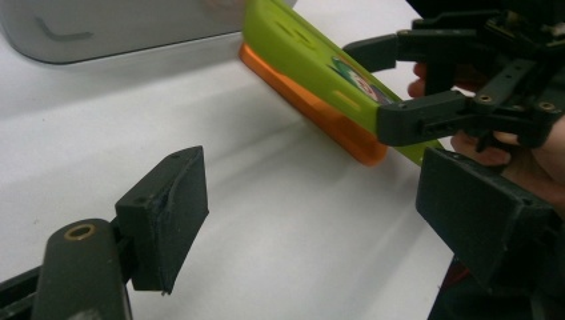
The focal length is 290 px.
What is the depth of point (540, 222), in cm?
6.4
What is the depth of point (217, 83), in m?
0.21
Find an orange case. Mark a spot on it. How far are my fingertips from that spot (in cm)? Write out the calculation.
Where the fingertips would meet: pixel (308, 165), depth ≈ 11.2 cm
Orange case: pixel (313, 111), depth ≈ 23.5 cm
Forward = object depth − fingertip depth = 23.5 − 11.2 = 12.3 cm
Right of the fingertips ≈ 1.6 cm
Down from the fingertips ≈ -4.2 cm
Distance = √(forward² + right² + down²) = √(12.3² + 1.6² + (-4.2)²) = 13.1 cm
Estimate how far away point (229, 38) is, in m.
0.24
